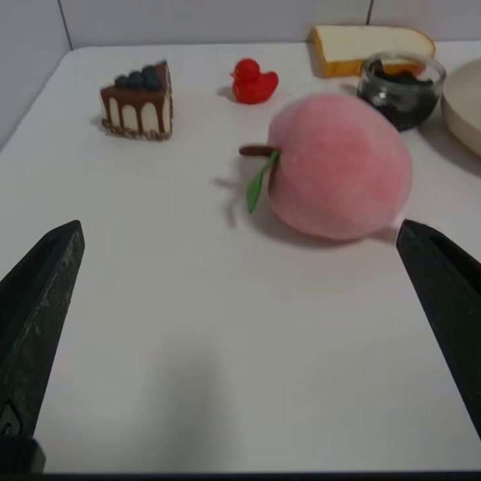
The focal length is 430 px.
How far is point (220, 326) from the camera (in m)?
0.288
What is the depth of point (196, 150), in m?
0.420
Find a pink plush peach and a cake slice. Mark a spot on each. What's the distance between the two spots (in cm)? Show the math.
Pink plush peach: at (336, 168), depth ≈ 28.4 cm
Cake slice: at (136, 99), depth ≈ 40.9 cm
Offset across the image ≈ 17.3 cm
Depth offset = 40.9 - 28.4 = 12.5 cm
Total distance = √(offset across the image² + depth offset²) = √(17.3² + 12.5²) = 21.3 cm
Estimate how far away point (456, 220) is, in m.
0.341
